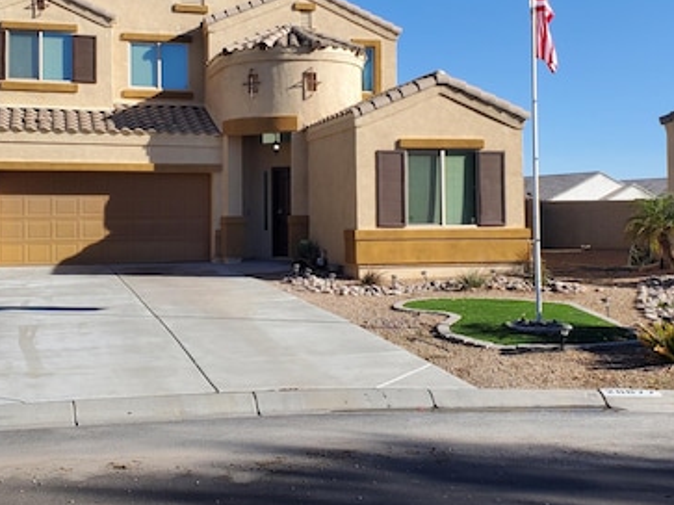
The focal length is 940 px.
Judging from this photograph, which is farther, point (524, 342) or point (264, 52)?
point (264, 52)

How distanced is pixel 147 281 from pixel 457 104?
734 centimetres

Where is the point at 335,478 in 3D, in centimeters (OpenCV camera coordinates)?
(-2, 158, 673)

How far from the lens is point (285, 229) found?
961 inches

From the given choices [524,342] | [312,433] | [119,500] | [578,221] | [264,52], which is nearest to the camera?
[119,500]

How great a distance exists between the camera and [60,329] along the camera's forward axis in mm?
12912

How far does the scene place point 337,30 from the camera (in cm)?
2622

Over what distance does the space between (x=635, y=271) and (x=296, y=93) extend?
871cm

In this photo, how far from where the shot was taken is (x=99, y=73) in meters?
23.9

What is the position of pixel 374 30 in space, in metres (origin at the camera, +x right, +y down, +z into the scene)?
(1.05, -6.31, 26.58)

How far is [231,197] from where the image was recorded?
23664 millimetres

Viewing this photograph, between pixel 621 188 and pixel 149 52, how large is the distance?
25910mm

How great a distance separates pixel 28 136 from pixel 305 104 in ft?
21.6

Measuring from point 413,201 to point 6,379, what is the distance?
36.4ft

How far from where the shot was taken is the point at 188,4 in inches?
1001

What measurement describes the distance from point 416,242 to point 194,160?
7.09m

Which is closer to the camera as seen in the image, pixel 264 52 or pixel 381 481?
pixel 381 481

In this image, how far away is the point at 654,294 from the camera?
56.8ft

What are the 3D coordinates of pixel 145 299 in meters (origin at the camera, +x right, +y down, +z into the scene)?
(-3.26, 0.80, 15.97)

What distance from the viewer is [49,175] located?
22.6 m

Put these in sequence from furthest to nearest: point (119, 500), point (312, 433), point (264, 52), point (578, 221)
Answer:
point (578, 221) > point (264, 52) > point (312, 433) > point (119, 500)

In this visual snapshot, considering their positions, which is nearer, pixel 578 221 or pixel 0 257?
pixel 0 257

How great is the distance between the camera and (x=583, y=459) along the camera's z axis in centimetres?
740
